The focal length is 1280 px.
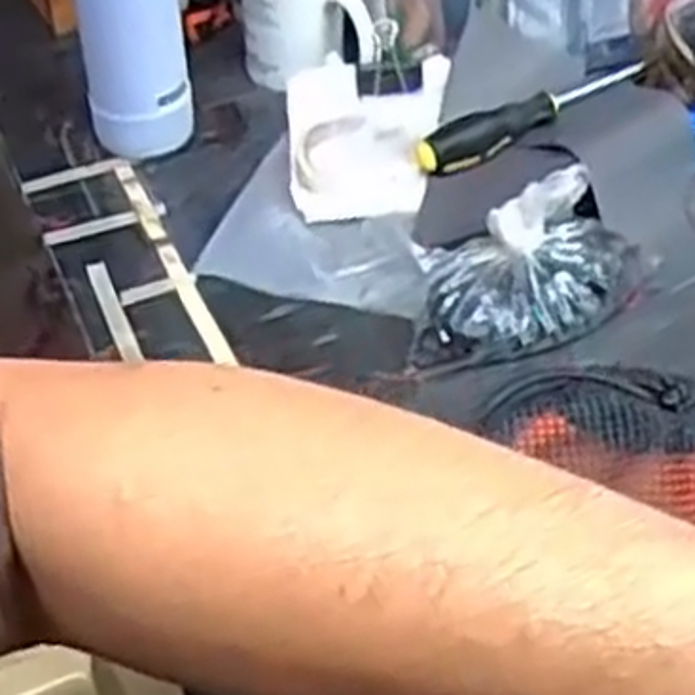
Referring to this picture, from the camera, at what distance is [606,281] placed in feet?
2.613

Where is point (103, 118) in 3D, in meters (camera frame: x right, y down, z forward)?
(-0.182, -0.171, 0.946)

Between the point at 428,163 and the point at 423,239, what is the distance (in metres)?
0.060

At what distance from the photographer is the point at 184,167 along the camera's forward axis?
972mm

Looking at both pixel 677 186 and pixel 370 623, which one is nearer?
pixel 370 623

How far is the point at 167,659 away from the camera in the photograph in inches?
12.63

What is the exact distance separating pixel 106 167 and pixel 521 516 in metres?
0.705

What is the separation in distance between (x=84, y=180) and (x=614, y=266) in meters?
0.388

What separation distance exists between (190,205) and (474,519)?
0.704m

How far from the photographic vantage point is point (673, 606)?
256mm

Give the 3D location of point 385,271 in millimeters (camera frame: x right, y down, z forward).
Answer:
(25, -50, 847)

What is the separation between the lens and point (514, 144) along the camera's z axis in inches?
36.35

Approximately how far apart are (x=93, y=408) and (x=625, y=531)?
13.4cm

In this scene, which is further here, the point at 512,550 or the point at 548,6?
the point at 548,6

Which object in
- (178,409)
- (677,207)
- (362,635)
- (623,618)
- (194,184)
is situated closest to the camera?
(623,618)

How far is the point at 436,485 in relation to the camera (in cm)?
29.2

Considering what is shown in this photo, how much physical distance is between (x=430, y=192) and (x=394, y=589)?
2.115 ft

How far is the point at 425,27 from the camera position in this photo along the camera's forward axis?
97.0 cm

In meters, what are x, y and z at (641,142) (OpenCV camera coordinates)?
(0.209, -0.145, 0.912)

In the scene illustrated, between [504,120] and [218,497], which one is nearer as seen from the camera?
[218,497]

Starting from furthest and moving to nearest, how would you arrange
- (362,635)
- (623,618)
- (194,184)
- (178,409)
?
1. (194,184)
2. (178,409)
3. (362,635)
4. (623,618)

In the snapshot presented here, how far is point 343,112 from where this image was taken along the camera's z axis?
0.938m

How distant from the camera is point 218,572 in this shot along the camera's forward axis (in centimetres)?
29.4
